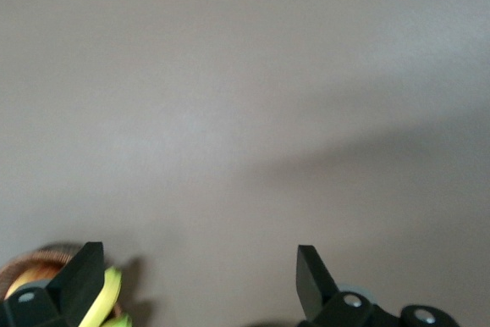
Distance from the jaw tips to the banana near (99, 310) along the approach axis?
20.2 cm along the approach axis.
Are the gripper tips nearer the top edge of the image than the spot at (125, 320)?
Yes.
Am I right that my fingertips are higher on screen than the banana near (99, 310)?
Yes.
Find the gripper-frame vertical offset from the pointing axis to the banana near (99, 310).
It's 15.5 cm down.
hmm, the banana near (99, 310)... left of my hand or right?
For the banana near (99, 310), it's left.
